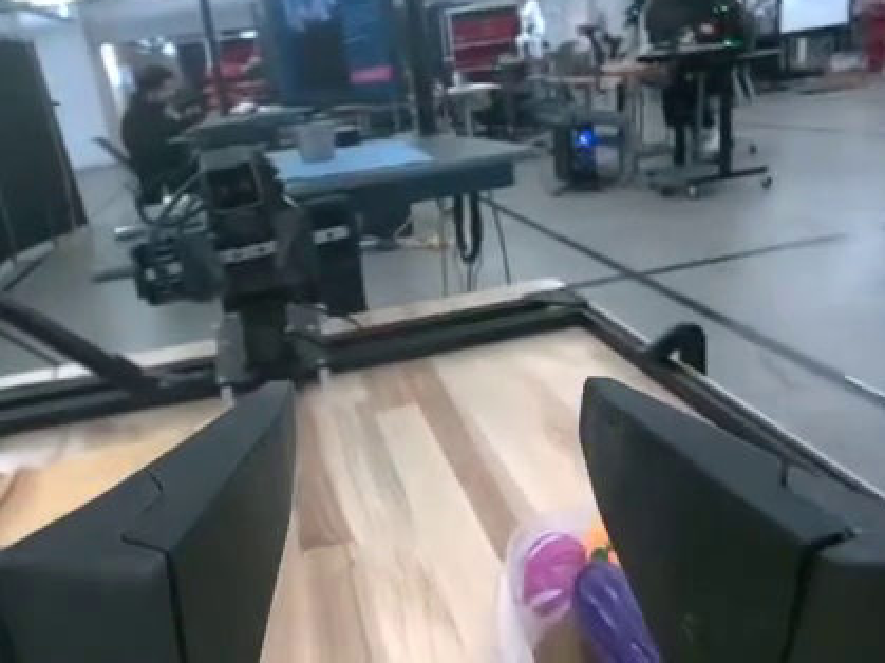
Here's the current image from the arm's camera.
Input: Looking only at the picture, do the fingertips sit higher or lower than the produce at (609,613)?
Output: higher
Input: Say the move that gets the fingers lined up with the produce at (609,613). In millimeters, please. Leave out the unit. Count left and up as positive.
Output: (-95, -191)
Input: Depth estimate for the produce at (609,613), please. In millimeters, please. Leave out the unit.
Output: 309
